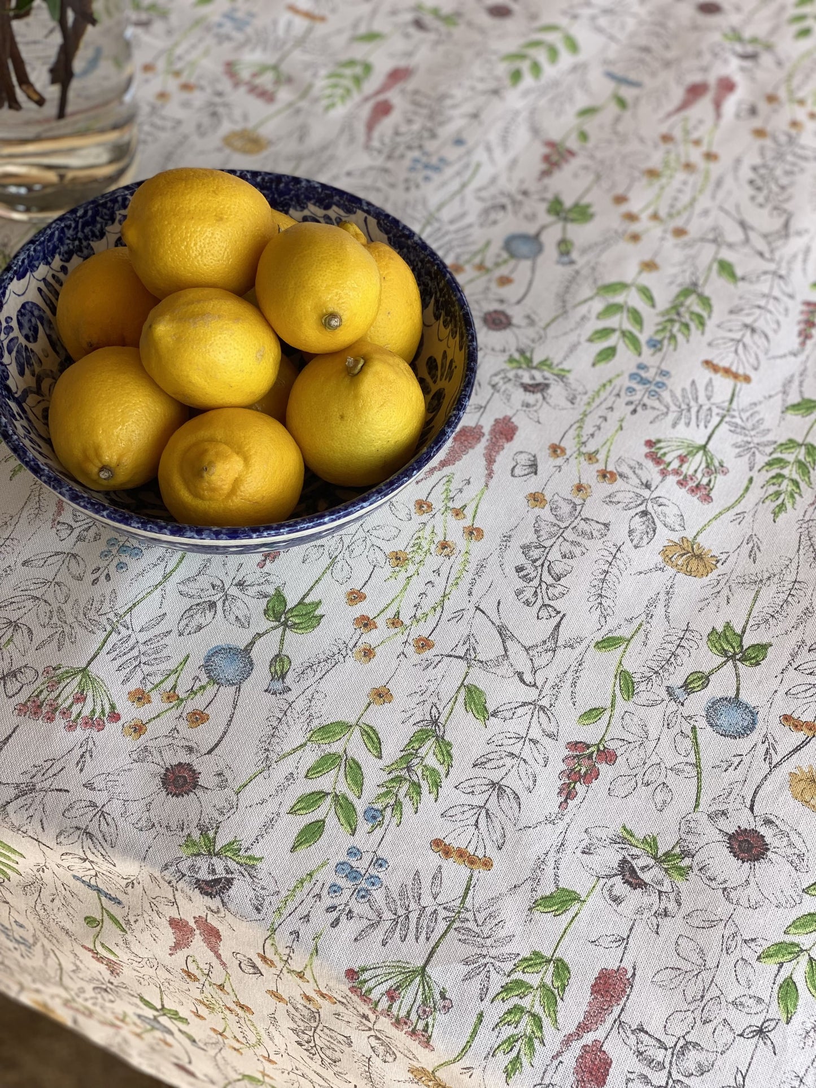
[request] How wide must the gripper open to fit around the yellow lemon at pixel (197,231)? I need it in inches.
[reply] 2.8
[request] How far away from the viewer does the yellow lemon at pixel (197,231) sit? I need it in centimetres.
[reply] 55.5
